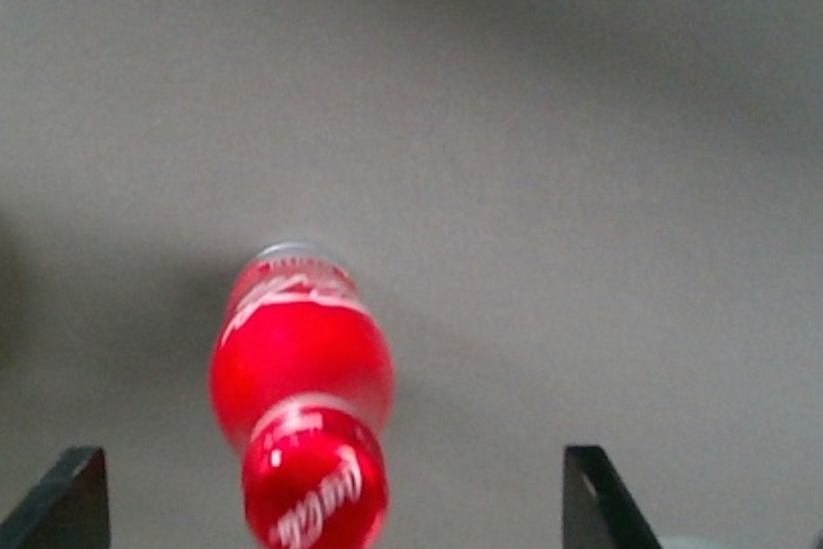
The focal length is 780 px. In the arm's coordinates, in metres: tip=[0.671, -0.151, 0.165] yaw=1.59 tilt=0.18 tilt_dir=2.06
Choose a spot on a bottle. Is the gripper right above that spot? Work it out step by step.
Bottle: at (300, 369)
Spot straight below the gripper: (326, 460)
Gap right in the picture ≈ -0.004 m
Gap up in the picture ≈ 0.011 m
Picture right, in the arm's axes = (cos(yaw), sin(yaw)) = (cos(1.59), sin(1.59)) = (-0.019, 1.000)
Picture up, in the arm's axes = (-sin(yaw), cos(yaw)) = (-1.000, -0.019)
Move = gap right × picture right + gap up × picture up = -0.004 × (-0.019, 1.000) + 0.011 × (-1.000, -0.019) = (-0.011, -0.004) m
Target = tip + move = (0.671, -0.151) + (-0.011, -0.004) = (0.660, -0.155) m
Distance to move = √((-0.011)² + (-0.004)²) = 0.012 m
Lined up (within 0.02 m)? 0.012 < 0.02, so yes
